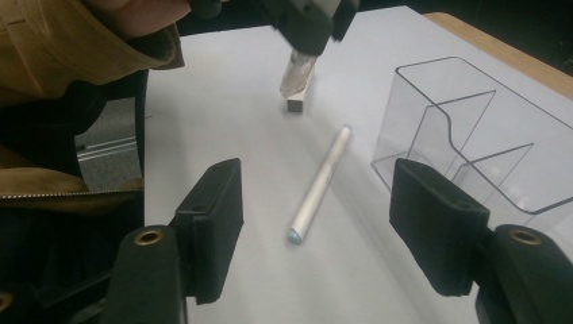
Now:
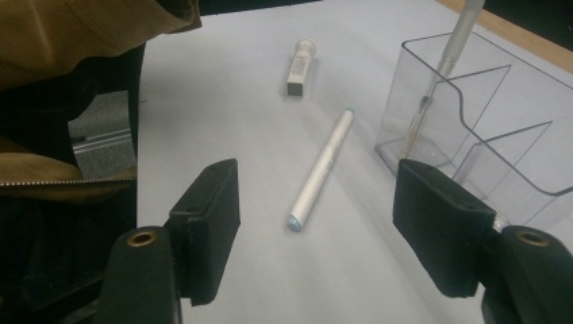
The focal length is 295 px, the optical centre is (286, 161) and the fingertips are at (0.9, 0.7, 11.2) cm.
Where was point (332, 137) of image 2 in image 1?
[331, 152]
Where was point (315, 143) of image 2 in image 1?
[314, 158]
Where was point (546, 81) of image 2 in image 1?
[526, 107]
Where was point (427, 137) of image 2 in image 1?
[421, 153]
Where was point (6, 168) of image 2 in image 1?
[21, 182]
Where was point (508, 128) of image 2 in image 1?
[493, 150]
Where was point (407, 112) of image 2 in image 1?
[401, 132]
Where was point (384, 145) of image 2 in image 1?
[380, 160]
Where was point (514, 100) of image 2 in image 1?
[498, 123]
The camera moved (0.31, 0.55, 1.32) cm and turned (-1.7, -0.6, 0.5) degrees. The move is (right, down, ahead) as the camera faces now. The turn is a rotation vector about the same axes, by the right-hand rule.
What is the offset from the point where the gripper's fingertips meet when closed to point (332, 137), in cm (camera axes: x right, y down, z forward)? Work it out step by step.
In image 1: (331, 152)
Lens distortion: small
Corrected for the turn = (331, 152) rotated by (1.7, 0.6, -0.5) degrees = (334, 143)
Disparity in y = 143 − 137 = 6 px, too small to triangulate
Depth ≈ 27.3 cm
Right of the camera = (x − centre x) × depth ÷ focal length = (332 − 286) × 27.3 ÷ 295 = 4.3 cm
Down from the camera = (y − centre y) × depth ÷ focal length = (137 − 161) × 27.3 ÷ 295 = -2.2 cm
From the fingertips = (right, down, depth) − fingertips = (4.3, -2.2, 27.3) − (0.9, 0.7, 11.2) = (3.4, -2.9, 16.1) cm
Is that point where the fingertips would close? no
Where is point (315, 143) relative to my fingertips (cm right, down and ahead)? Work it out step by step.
In image 1: (314, 158)
Lens distortion: small
Corrected for the turn = (314, 158) rotated by (1.7, 0.6, -0.5) degrees = (317, 149)
Disparity in y = 149 − 143 = 6 px, too small to triangulate
Depth ≈ 28.2 cm
Right of the camera = (x − centre x) × depth ÷ focal length = (315 − 286) × 28.2 ÷ 295 = 2.8 cm
Down from the camera = (y − centre y) × depth ÷ focal length = (143 − 161) × 28.2 ÷ 295 = -1.7 cm
From the fingertips = (right, down, depth) − fingertips = (2.8, -1.7, 28.2) − (0.9, 0.7, 11.2) = (1.9, -2.4, 17.0) cm
Is that point where the fingertips would close? no
